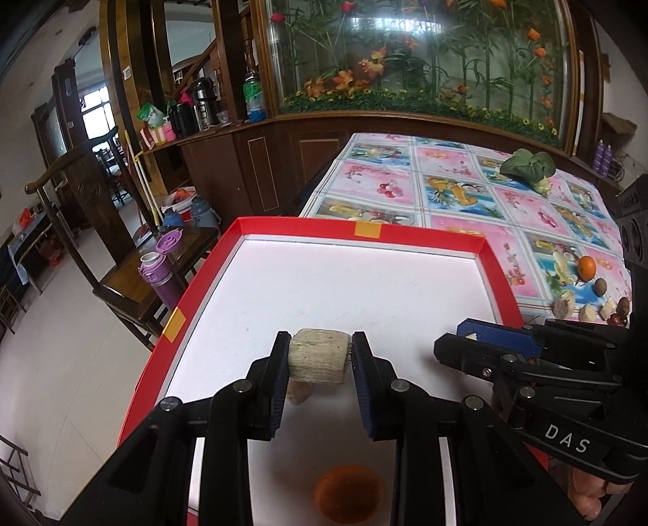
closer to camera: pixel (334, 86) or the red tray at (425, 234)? the red tray at (425, 234)
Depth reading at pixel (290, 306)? 197 mm
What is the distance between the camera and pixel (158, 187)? 1589 mm
